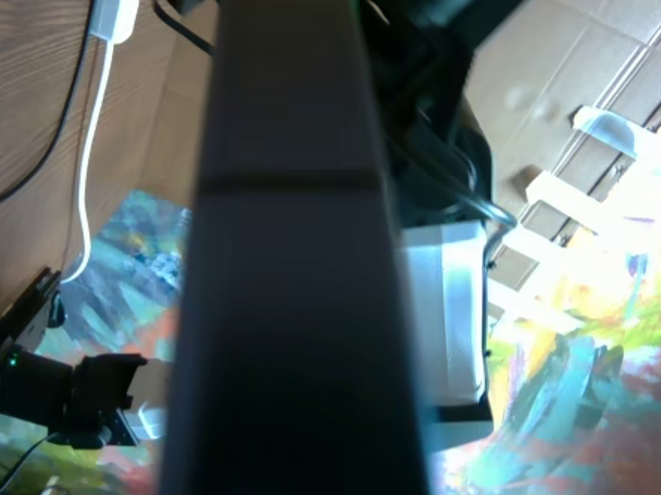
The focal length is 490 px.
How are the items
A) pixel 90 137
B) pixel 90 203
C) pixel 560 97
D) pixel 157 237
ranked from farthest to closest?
pixel 157 237 > pixel 560 97 > pixel 90 203 > pixel 90 137

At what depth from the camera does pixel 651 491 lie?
0.216 feet

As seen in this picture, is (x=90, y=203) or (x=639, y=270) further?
(x=639, y=270)

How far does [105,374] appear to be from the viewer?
1.451 feet

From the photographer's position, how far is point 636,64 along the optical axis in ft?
2.940

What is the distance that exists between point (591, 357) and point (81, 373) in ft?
3.966

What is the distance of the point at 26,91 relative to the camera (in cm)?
36.3

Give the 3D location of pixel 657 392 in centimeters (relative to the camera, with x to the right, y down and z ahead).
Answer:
(85.1, 38.1, 132.7)

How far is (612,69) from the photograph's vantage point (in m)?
0.898

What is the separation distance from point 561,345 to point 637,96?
59.7 cm

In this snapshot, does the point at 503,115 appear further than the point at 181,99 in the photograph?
Yes

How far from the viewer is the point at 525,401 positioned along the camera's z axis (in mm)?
1323

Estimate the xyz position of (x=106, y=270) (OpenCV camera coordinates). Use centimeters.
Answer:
(-49.4, 5.1, 103.0)

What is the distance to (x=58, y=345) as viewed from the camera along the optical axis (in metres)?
1.087

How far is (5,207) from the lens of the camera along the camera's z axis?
397 millimetres

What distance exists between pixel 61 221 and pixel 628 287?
1.160m

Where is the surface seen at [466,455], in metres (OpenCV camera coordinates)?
(0.388, 0.600, 1.419)

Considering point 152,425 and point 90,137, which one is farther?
point 90,137

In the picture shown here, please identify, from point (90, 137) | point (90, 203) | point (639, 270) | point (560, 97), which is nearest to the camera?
point (90, 137)

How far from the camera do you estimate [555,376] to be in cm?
128.4

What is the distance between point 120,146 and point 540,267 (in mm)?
898

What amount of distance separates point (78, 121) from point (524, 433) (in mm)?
1369

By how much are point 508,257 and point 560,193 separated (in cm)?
16.9
